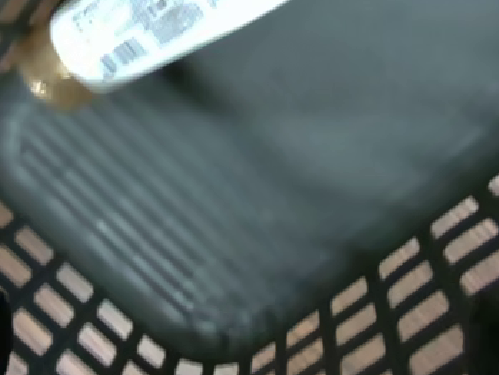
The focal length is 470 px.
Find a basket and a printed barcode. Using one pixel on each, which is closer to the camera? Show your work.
Basket: at (218, 285), depth ≈ 30.6 cm
Printed barcode: at (129, 50), depth ≈ 22.7 cm
Comparison: 22.7 < 30.6
Closer to the camera: printed barcode
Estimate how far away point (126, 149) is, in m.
0.292
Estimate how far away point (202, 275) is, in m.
0.307
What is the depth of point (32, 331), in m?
0.255
